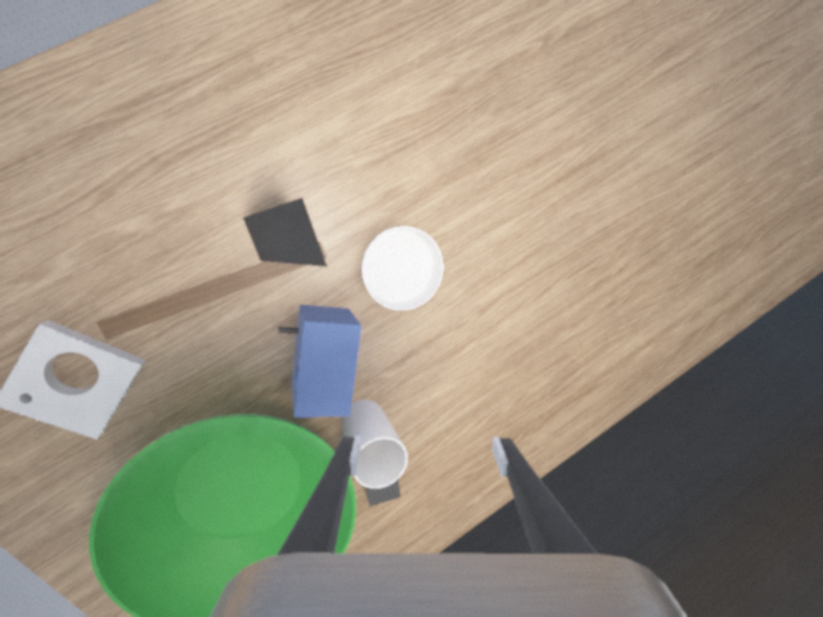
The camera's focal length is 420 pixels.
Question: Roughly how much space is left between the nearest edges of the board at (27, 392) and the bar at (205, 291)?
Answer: 0.5 centimetres.

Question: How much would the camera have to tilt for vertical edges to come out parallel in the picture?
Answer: 68 deg.

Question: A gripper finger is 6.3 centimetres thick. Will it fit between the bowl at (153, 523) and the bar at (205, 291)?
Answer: Yes.

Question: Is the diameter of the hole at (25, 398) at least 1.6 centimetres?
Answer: No.

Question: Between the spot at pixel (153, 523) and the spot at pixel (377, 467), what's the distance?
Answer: 22.4 centimetres.

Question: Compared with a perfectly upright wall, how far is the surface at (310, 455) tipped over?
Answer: 44 deg.

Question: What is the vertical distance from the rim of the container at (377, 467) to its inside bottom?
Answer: 8.3 centimetres.

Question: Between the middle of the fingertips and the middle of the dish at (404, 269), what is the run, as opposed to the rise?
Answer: 7.6 centimetres.

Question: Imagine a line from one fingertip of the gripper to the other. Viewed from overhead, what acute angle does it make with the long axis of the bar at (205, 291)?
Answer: 19 deg.

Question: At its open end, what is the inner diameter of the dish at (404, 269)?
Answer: 8.3 centimetres.

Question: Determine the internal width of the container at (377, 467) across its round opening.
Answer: 5.0 centimetres.

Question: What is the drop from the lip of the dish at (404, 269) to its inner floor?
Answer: 2.0 centimetres.

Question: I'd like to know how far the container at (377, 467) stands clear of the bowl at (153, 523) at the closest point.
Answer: 0.6 centimetres.

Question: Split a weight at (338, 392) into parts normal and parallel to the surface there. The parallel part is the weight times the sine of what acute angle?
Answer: 0 deg.

